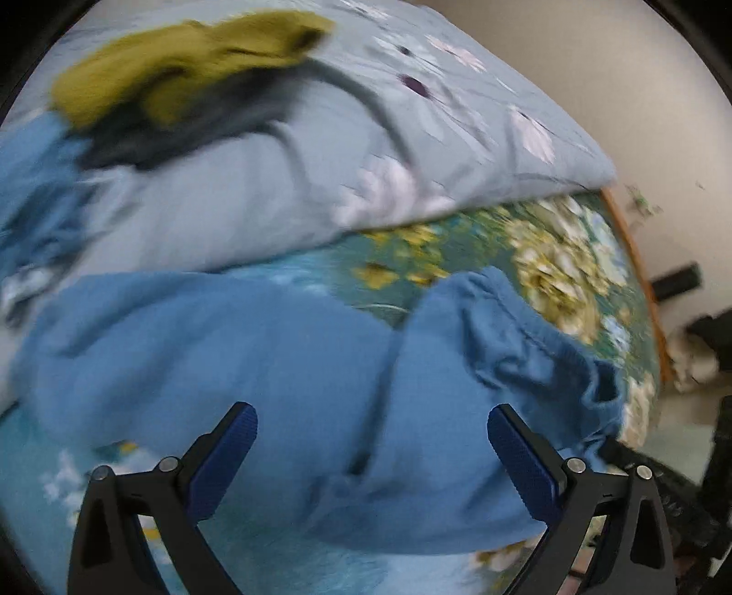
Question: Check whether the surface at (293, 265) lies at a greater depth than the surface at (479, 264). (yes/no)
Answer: No.

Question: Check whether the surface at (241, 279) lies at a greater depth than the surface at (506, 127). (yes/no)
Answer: No.

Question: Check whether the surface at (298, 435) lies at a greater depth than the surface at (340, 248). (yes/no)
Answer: No.

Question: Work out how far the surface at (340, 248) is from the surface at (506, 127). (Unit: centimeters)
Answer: 29.6

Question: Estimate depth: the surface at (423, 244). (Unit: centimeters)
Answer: 26.1

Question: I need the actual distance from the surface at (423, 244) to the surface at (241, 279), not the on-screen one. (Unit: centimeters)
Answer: 16.8

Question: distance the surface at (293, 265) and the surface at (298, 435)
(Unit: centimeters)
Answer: 13.0

